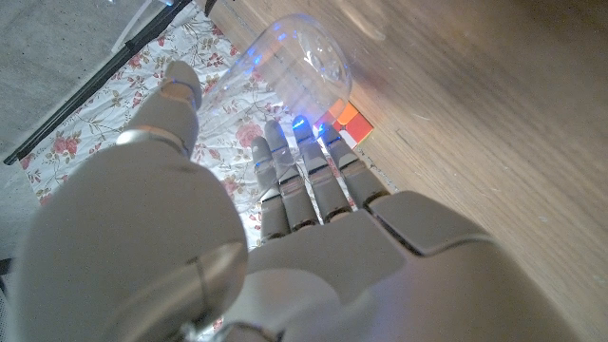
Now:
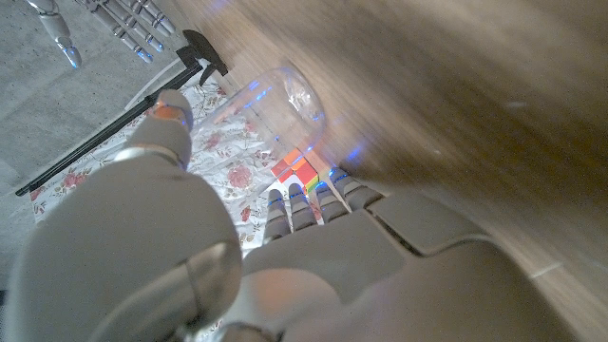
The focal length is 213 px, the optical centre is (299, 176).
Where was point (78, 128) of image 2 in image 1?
[54, 84]
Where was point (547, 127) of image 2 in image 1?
out of view
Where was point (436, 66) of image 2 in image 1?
out of view
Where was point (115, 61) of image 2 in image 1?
out of view
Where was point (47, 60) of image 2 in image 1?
out of view
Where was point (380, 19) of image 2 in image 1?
out of view
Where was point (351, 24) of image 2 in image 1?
out of view
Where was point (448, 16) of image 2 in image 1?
out of view
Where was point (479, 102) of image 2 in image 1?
out of view
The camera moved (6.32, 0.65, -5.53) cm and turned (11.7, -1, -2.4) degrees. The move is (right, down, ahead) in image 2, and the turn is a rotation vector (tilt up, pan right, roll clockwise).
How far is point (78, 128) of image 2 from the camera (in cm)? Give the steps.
In image 1: (54, 84)
Lens distortion: small, but non-square pixels can throw off triangulation
Depth ~ 85.9 cm
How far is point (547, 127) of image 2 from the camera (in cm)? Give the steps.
In image 1: out of view, so can't triangulate
Depth ~ 4.9 cm
